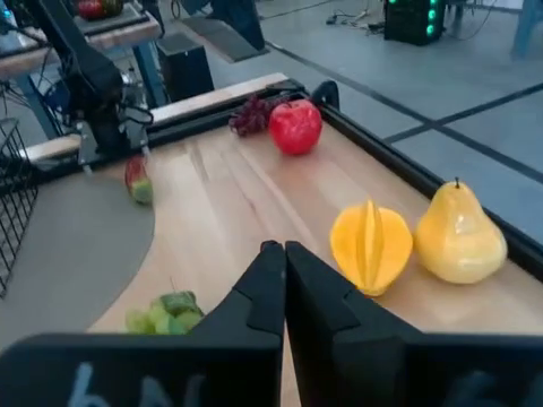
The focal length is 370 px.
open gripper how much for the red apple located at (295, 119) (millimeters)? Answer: 78 mm
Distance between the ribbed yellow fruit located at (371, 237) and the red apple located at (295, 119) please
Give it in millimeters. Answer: 258 mm
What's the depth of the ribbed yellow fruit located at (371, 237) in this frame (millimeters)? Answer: 335 mm
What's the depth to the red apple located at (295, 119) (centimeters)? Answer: 53.6 cm
